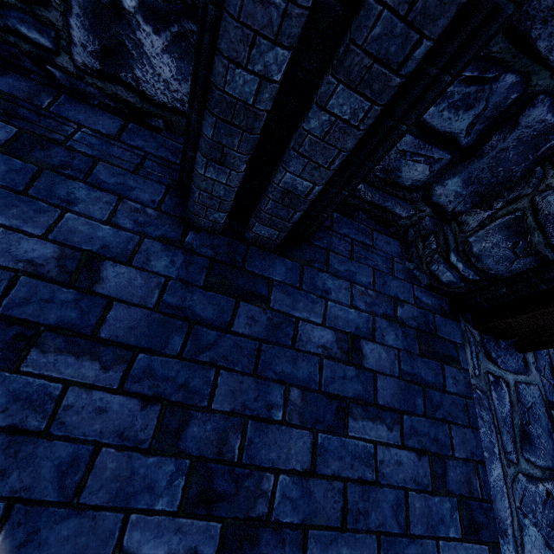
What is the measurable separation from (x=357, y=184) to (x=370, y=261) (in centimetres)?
80

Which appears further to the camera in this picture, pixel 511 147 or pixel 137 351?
pixel 511 147

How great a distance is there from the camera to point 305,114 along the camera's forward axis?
1055 millimetres

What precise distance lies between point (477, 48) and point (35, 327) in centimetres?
189

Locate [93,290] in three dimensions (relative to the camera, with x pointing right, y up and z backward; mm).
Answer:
(-845, -62, -1278)

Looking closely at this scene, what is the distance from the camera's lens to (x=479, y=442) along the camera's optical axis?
1.77 metres

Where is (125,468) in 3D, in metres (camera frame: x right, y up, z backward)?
(-0.58, -0.74, -1.07)

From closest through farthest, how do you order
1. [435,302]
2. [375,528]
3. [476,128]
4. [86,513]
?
1. [86,513]
2. [375,528]
3. [476,128]
4. [435,302]

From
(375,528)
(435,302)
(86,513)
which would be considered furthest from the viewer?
(435,302)

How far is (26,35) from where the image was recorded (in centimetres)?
146

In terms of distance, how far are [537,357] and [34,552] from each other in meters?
3.37

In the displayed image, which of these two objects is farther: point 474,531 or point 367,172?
point 474,531

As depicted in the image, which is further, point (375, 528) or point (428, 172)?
point (428, 172)

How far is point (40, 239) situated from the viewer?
128 cm

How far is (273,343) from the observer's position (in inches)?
59.4

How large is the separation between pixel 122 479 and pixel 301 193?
4.53 feet

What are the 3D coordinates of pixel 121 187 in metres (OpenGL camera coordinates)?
(-0.87, 0.50, -1.54)

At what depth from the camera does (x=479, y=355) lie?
2.11 metres

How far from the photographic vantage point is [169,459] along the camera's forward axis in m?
1.13

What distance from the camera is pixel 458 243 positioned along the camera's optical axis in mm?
1990

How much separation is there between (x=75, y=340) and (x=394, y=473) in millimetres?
1694

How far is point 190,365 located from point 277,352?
45cm

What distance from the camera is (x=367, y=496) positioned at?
1371mm
